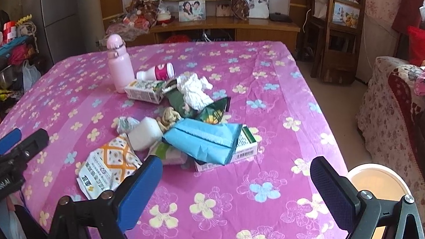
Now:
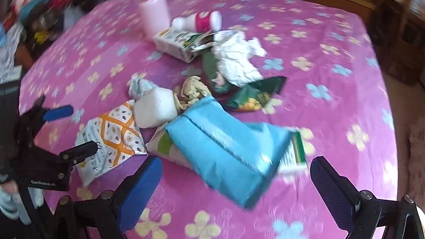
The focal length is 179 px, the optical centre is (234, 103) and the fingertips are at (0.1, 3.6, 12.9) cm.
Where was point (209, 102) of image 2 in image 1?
[185, 119]
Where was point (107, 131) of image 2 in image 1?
[110, 157]
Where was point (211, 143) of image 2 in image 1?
[194, 138]
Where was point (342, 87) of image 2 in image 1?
[273, 97]
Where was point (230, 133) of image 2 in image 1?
[204, 130]
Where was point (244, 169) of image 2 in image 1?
[218, 146]
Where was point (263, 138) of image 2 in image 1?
[224, 129]
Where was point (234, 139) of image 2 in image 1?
[208, 132]
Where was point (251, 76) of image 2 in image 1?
[206, 102]
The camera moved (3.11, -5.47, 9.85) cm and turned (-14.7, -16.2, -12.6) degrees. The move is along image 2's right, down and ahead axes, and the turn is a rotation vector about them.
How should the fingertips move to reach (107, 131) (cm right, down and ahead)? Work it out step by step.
In image 1: (110, 157)
Lens distortion: too large to triangulate
Depth ≈ 19.2 cm
Right of the camera ≈ -17.0 cm
Down from the camera ≈ 3.7 cm
From the fingertips = (right, down, depth) - fingertips = (-17.0, 3.7, 19.2) - (0.1, 3.6, 12.9) = (-17.1, 0.1, 6.3) cm
Would closing now pinch that exact spot? no
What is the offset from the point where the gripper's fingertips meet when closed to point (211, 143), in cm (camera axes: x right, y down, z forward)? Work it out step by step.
In image 1: (194, 138)
Lens distortion: small
Without the rotation = (194, 138) rotated by (14.7, 16.2, 12.6) degrees = (244, 88)
Parallax in y = 88 - 143 = -55 px
Pixels from centre = 88 - 103 = -15 px
Depth = (focal length × move down - pixels from centre × move ahead) / parallax = (179 × (-5.47) - (-15) × 9.85) / (-55) = (-979.13 - (-147.75)) / (-55) = -831.38 / (-55) = 15.1 cm
Right of the camera = (x - centre x) × depth / focal length = (211 - 234) × 15.1 / 179 = -1.9 cm
Down from the camera = (y - centre y) × depth / focal length = (143 - 103) × 15.1 / 179 = 3.4 cm
From the fingertips = (right, down, depth) - fingertips = (-1.9, 3.4, 15.1) - (0.1, 3.6, 12.9) = (-2.0, -0.2, 2.2) cm
Would closing now pinch that exact spot? no
